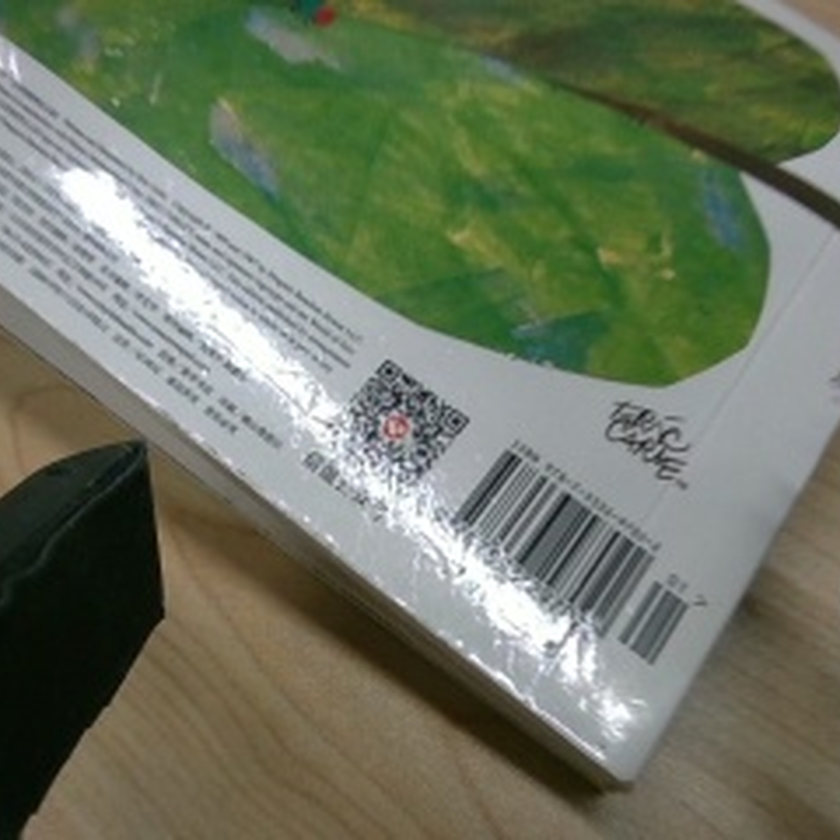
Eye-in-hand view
The book seen at (470,260) lies at a distance from the QR code seen at (404,428) of about 2.8 cm.
Width-wise, the barcode seen at (533,526) comes in at 1.2 cm.
At its longest, the barcode seen at (533,526) measures roughly 2.3 cm.
The true width of the QR code is 1.4 cm.
